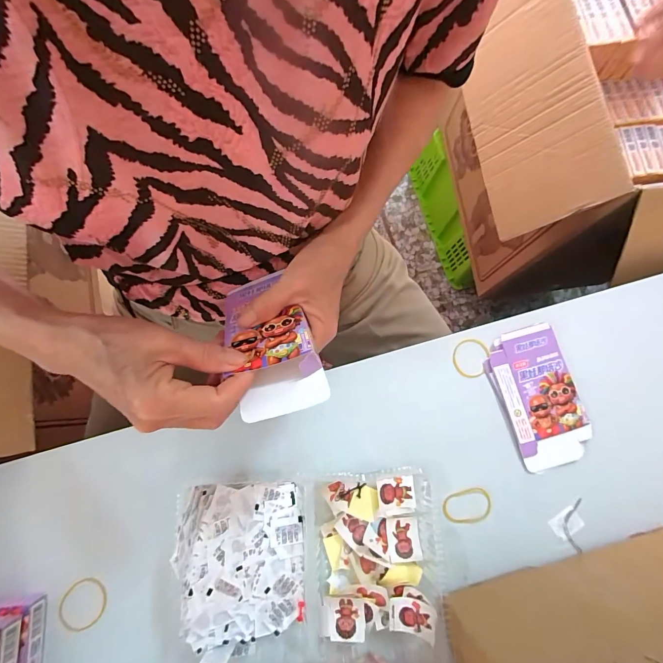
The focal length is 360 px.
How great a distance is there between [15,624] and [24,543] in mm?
72

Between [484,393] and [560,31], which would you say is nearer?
[484,393]

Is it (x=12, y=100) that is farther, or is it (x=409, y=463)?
(x=409, y=463)

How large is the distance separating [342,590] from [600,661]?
0.20m

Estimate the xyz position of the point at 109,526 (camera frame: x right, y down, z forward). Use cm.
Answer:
(-22.1, 19.5, 35.1)

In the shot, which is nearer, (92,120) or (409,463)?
(92,120)

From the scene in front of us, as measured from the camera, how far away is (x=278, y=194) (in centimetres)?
26.9

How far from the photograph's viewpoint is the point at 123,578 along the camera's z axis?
340 millimetres

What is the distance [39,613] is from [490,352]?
51.8 centimetres

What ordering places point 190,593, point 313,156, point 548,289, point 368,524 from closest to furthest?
1. point 313,156
2. point 190,593
3. point 368,524
4. point 548,289

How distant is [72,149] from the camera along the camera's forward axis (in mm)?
198

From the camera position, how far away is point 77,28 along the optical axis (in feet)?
0.56

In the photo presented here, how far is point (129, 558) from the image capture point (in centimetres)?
34.2

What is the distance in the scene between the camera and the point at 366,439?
37.5 cm

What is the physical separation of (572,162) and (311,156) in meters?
0.48

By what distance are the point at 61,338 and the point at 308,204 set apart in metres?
0.19

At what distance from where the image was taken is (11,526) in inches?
13.96

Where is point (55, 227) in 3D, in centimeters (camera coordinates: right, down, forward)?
(-17.9, -6.7, 23.4)

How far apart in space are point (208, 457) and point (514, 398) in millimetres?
338

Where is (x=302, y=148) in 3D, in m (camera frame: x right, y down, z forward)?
(-0.019, -0.119, 0.238)

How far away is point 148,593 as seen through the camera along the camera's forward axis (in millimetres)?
337

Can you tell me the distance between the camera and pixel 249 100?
21.7cm

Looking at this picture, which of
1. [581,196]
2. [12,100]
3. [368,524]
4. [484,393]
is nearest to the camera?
[12,100]
